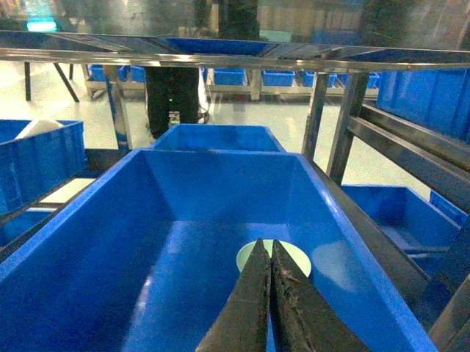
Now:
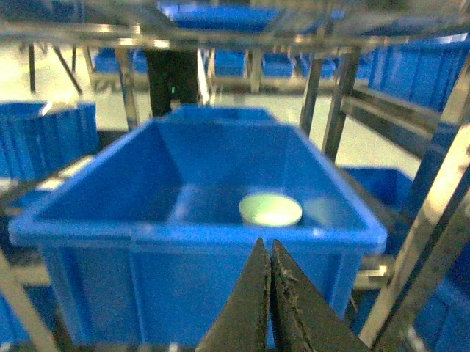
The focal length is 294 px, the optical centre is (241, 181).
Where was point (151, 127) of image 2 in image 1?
[138, 156]
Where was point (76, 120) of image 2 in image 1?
[59, 141]
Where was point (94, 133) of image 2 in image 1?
[81, 153]
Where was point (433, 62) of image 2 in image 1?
[454, 82]
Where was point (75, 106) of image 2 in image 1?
[59, 126]
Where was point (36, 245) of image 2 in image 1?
out of view
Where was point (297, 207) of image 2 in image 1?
[304, 257]
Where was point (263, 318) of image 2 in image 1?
on the gripper
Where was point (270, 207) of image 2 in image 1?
hidden
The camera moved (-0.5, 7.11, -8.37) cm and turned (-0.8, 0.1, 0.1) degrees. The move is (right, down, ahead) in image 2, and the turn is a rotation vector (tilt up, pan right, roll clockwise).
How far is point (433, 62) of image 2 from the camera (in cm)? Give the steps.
Same point in image 1: (454, 82)
Lens distortion: small
Without the rotation = (454, 82) rotated by (0.8, -0.1, -0.1) degrees = (454, 77)
Disparity in x = 454 − 433 = 21 px
Pixels from centre = 454 − 241 = 213 px
Depth = (focal length × move right − pixels from centre × move ahead) / disparity = (294 × (-0.5) − 213 × (-8.37)) / 21 = (-147 − (-1782.81)) / 21 = 1635.81 / 21 = 77.9 cm
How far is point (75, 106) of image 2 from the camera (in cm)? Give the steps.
Same point in image 1: (59, 126)
Lens distortion: small
Without the rotation = (59, 126) rotated by (0.8, -0.1, -0.1) degrees = (58, 122)
Disparity in x = 58 − 75 = -17 px
Pixels from centre = 58 − 241 = -183 px
Depth = (focal length × move right − pixels from centre × move ahead) / disparity = (294 × (-0.5) − (-183) × (-8.37)) / (-17) = (-147 − 1531.71) / (-17) = -1678.71 / (-17) = 98.7 cm
